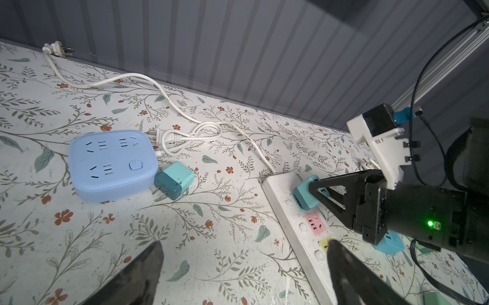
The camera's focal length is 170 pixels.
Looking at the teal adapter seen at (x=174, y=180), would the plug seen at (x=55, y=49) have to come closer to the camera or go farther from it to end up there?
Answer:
closer
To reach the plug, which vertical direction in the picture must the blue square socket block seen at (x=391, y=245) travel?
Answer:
up
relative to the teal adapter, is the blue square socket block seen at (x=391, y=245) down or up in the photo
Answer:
down
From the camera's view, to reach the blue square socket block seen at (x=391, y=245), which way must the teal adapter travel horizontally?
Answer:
right
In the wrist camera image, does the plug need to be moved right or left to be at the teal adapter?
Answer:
right
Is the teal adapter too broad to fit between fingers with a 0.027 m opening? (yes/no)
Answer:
yes
